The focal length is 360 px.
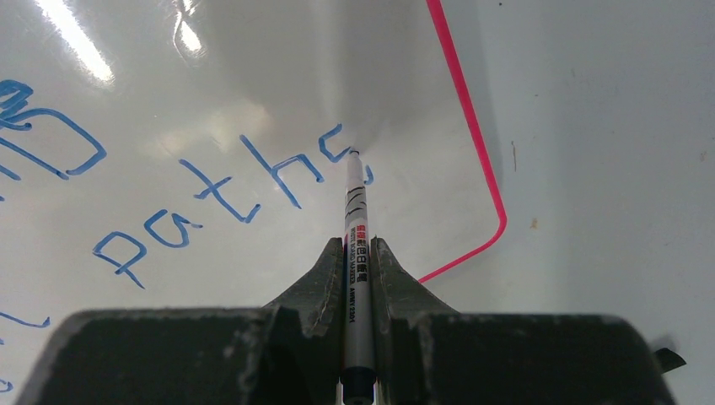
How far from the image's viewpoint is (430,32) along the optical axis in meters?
0.16

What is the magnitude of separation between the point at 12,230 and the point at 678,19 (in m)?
0.47

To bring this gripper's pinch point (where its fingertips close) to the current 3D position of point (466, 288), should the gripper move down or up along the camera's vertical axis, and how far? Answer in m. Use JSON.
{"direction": "down", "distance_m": 0.054}

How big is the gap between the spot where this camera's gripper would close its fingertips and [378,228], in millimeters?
88

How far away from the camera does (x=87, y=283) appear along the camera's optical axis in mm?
207

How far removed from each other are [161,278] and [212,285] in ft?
0.10

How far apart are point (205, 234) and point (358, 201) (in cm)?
10.1

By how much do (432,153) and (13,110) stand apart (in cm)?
19.1

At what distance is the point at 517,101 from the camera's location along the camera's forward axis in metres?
0.30

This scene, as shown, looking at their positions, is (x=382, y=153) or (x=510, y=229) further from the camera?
(x=510, y=229)

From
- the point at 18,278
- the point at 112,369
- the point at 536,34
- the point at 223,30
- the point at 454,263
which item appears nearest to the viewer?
the point at 112,369

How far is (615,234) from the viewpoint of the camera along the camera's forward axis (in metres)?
0.29

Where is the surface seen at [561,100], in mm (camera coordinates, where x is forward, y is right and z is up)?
(298, 166, 85)

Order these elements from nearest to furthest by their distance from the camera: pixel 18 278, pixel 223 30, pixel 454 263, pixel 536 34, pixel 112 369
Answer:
1. pixel 112 369
2. pixel 223 30
3. pixel 18 278
4. pixel 454 263
5. pixel 536 34

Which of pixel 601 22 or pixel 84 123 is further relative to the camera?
pixel 601 22

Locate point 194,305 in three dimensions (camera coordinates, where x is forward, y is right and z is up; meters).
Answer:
(0.241, -0.111, -0.067)

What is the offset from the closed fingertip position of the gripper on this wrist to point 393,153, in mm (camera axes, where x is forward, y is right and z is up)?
(52, 19, 45)

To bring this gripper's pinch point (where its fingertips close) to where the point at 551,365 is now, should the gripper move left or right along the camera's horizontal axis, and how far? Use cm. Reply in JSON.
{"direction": "right", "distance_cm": 1.7}

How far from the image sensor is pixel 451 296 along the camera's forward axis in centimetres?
30.7

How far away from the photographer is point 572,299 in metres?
0.29

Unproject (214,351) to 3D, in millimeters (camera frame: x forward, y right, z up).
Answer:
(31, -13, -13)

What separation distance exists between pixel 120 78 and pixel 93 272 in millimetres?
121

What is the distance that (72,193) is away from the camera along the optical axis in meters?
0.17

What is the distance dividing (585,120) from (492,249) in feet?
0.43

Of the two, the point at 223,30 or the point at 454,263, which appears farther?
the point at 454,263

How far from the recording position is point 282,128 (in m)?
0.18

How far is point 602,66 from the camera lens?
11.56 inches
